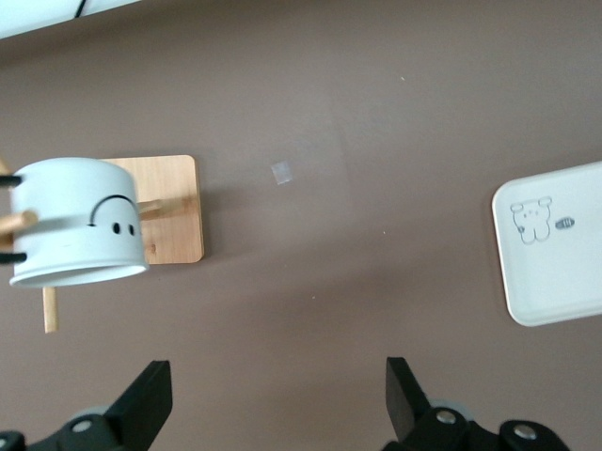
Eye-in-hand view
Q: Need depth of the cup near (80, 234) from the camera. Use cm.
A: roughly 26 cm
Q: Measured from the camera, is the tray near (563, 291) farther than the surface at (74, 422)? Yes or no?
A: yes
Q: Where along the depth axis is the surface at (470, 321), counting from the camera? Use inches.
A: roughly 22 in
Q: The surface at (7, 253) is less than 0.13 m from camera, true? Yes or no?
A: no
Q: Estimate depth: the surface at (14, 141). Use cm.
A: roughly 54 cm
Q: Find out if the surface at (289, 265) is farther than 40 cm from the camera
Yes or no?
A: yes
